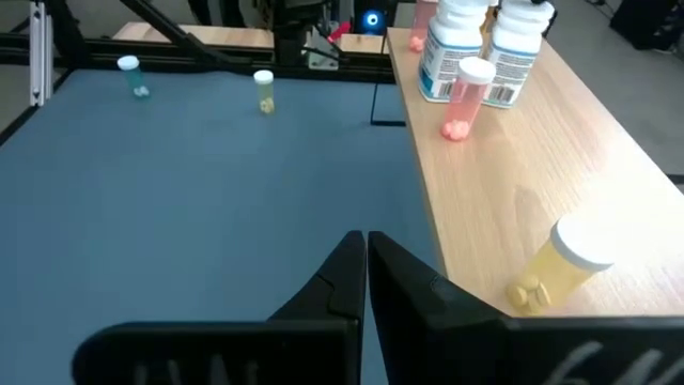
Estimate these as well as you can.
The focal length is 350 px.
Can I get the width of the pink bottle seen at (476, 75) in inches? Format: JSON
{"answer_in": 0.9}

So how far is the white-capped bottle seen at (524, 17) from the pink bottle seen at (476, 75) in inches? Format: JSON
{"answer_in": 3.0}

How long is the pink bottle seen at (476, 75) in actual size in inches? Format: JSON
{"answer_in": 2.5}

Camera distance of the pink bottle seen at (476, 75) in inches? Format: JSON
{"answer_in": 9.6}

